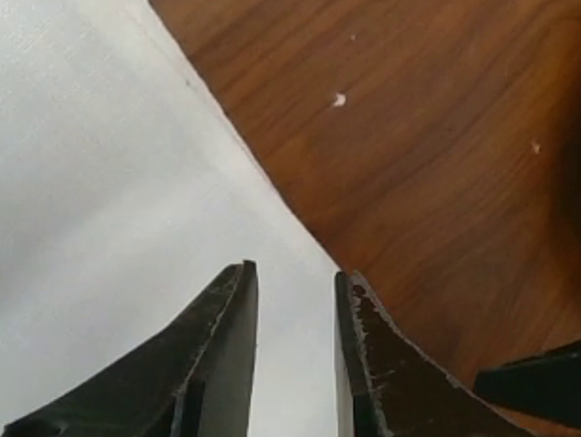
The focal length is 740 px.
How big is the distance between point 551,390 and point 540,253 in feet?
0.290

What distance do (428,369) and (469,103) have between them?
0.205 metres

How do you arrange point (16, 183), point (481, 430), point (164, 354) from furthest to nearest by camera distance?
point (16, 183) > point (164, 354) > point (481, 430)

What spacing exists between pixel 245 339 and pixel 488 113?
21.2cm

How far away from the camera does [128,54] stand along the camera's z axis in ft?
0.618

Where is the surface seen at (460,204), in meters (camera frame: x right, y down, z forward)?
(0.067, -0.006, 0.288)

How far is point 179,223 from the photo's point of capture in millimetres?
208

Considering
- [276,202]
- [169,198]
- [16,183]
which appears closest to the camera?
[16,183]

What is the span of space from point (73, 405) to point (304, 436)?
0.182 m

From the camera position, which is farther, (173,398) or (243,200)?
(243,200)

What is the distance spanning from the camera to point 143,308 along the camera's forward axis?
0.207 m

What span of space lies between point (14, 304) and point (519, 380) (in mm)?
173

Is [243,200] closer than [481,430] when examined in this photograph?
No

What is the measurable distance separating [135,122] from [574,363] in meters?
0.163

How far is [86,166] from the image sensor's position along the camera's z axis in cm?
18.7

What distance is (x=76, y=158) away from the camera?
186mm

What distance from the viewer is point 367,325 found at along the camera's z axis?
11.0 cm

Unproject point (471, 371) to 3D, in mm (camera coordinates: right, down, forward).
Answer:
(77, 64, 315)

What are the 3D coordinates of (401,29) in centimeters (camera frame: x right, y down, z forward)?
(3.8, -6.5, 24.9)

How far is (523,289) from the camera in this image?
330mm

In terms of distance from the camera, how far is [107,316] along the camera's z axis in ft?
0.655

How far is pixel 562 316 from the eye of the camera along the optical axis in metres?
0.358

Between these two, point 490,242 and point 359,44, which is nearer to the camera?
point 359,44
